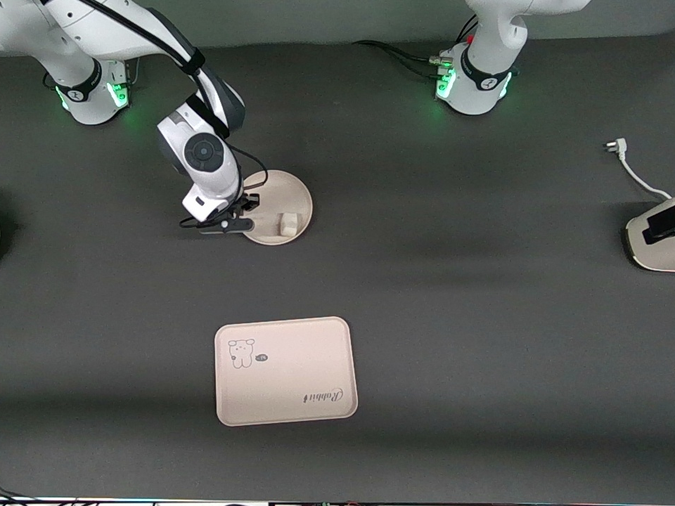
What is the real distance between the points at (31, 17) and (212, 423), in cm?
92.6
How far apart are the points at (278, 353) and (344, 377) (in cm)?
15.2
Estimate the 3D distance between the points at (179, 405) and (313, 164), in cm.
67.3
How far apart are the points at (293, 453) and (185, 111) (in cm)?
71.6
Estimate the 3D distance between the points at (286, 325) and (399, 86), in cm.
73.8
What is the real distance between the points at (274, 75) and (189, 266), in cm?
59.8
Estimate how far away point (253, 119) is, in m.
1.240
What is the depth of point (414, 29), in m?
1.305
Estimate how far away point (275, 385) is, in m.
1.005
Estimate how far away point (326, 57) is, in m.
1.308
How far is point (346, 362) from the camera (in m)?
1.013
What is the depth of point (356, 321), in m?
1.048
